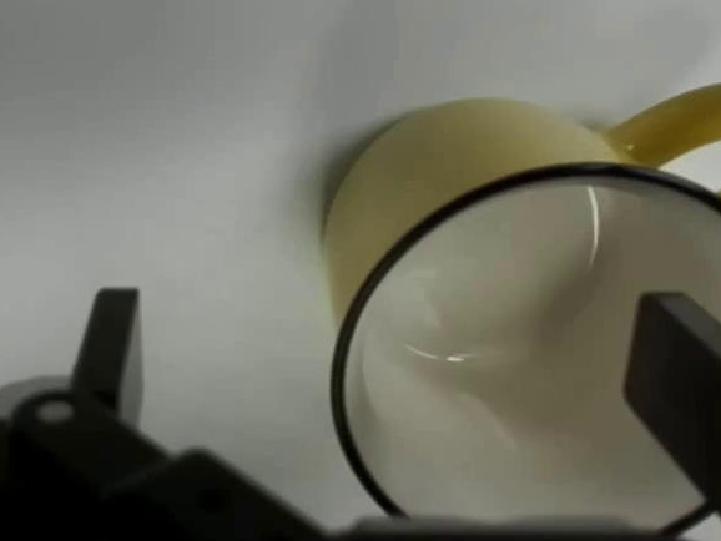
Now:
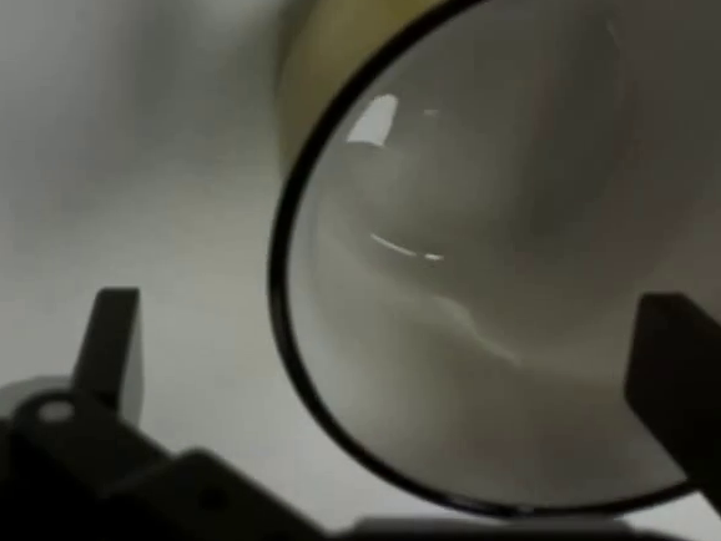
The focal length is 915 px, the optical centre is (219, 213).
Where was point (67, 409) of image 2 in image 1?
on the gripper
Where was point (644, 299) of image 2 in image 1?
on the gripper
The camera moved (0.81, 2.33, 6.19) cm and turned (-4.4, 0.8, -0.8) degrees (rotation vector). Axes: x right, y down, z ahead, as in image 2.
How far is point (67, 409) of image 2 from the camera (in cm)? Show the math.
Match in image 1: it moves with the camera, so can't triangulate
Depth: about 11.6 cm
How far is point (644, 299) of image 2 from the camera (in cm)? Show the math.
Match in image 1: it moves with the camera, so can't triangulate
Depth: about 15.6 cm
